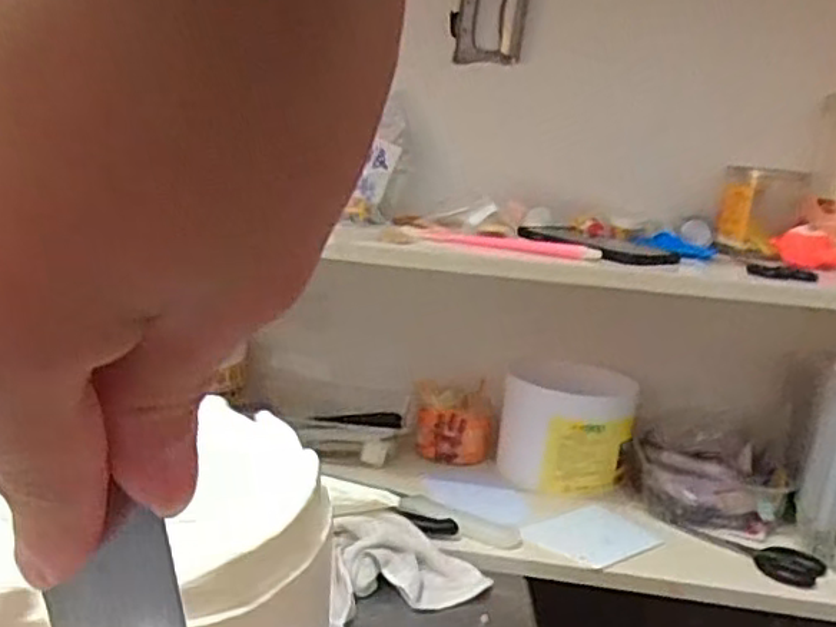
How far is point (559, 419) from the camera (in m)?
0.872
